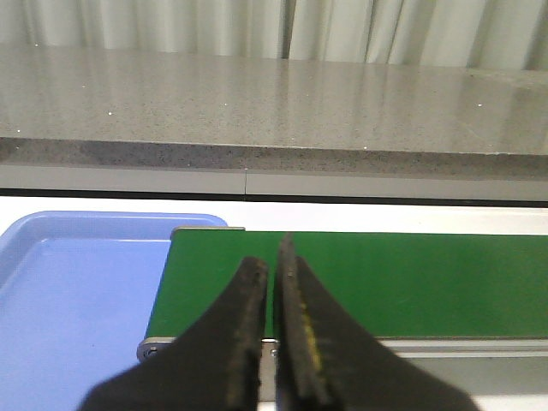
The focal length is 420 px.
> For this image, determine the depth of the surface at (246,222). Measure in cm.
60.5 cm.
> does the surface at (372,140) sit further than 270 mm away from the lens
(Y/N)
Y.
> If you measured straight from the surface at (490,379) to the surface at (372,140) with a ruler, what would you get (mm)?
373 mm.
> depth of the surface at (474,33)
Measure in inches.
44.4 in.
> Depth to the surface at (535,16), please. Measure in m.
1.110 m.
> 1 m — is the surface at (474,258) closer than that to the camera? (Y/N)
Y.
